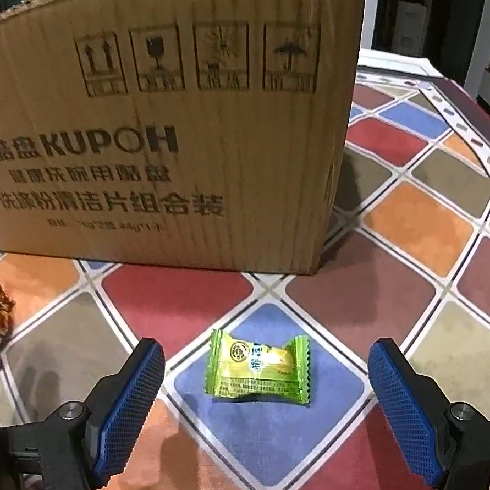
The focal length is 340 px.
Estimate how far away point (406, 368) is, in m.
0.096
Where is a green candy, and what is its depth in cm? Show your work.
Position in the image: (260, 368)
Edges: (206, 363), (308, 370)
Size in pixels = sqrt((308 - 206)^2 + (370 - 363)^2) = 102 px
Actual size ≈ 4.5 cm
Depth = focal length * actual size / size in pixels = 340 * 4.5 / 102 = 15.0 cm
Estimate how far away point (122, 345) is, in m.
0.157
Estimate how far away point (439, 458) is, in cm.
6.2
